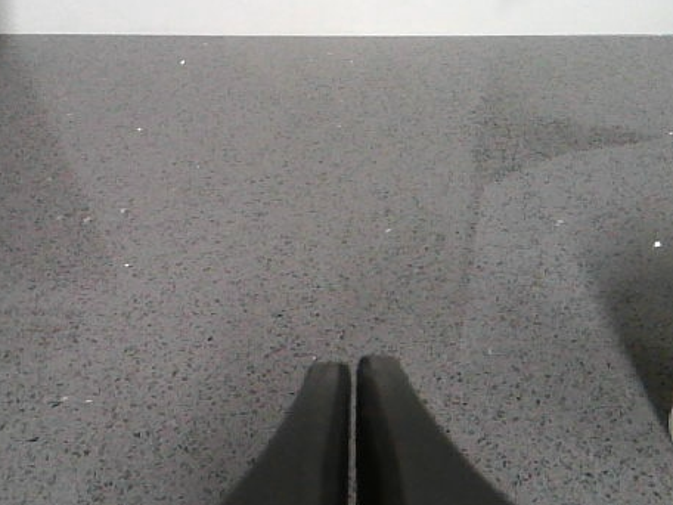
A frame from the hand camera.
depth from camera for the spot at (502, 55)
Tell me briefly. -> From where the picture was taken, the spot at (502, 55) is about 61.6 cm away.
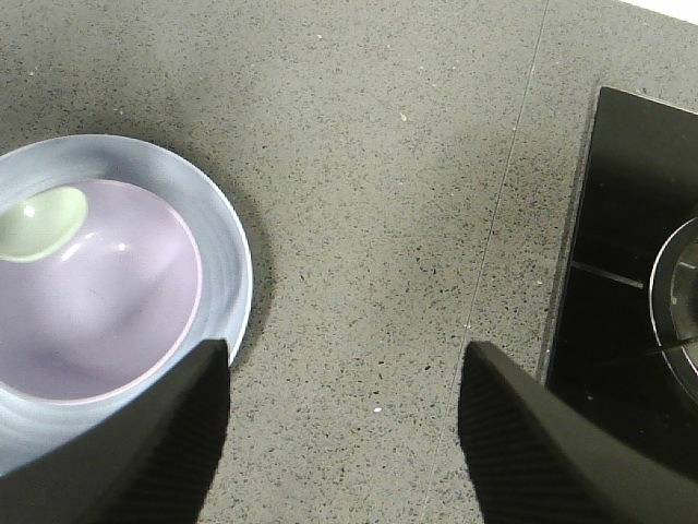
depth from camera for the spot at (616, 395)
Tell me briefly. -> From where the picture was taken, the spot at (616, 395) is about 37.3 cm away.
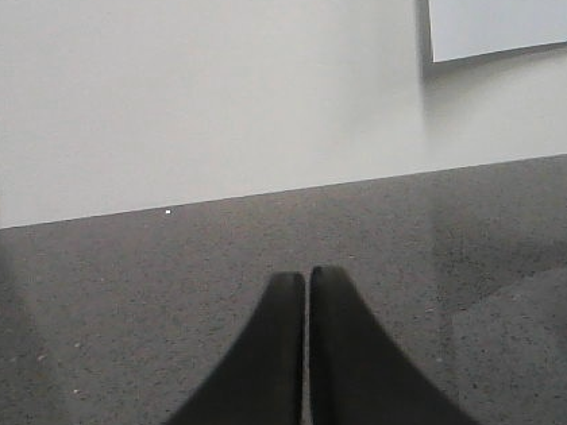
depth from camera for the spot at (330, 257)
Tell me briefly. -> From where the picture was taken, the spot at (330, 257) is about 50.0 cm away.
